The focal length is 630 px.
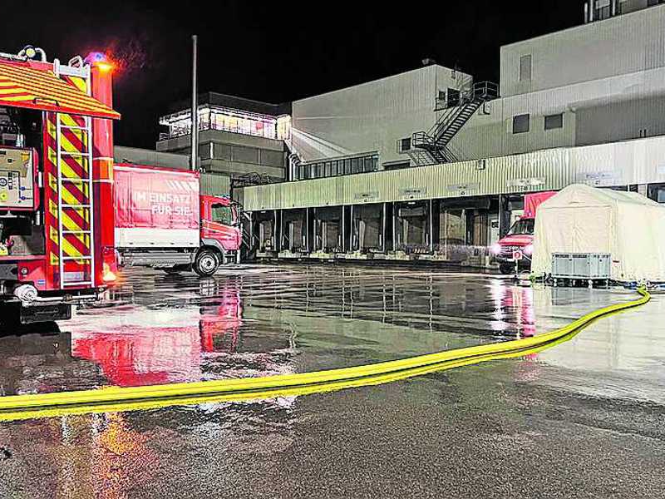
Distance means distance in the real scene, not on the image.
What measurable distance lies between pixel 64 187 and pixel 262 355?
11.0ft

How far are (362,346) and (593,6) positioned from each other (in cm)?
4294

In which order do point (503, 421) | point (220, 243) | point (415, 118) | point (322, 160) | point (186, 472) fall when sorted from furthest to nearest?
point (322, 160) > point (415, 118) > point (220, 243) > point (503, 421) > point (186, 472)

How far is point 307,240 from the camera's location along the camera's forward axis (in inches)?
1891

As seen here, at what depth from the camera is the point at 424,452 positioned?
3.81m

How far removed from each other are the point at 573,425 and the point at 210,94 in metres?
56.5

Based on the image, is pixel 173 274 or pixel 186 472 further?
pixel 173 274

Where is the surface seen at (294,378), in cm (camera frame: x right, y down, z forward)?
(-34, 116, 574)

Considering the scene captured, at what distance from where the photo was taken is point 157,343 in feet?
25.9

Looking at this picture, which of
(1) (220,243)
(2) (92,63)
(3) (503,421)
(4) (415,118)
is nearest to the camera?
(3) (503,421)

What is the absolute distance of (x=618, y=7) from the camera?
133 ft

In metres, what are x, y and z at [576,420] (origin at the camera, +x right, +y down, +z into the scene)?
(1.74, 1.22, 4.44)

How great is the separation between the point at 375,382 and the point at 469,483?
98.9 inches

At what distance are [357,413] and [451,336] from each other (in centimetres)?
385

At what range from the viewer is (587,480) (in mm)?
3337

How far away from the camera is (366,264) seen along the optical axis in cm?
3707

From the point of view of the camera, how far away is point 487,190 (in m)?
34.9

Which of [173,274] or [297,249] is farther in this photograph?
[297,249]

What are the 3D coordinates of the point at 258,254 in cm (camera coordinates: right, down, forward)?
(-581, 43, 5072)

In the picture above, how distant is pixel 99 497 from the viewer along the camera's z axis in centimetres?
323

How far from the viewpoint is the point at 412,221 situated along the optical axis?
142 ft

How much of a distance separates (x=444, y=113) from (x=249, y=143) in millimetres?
20063

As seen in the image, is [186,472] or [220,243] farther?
[220,243]
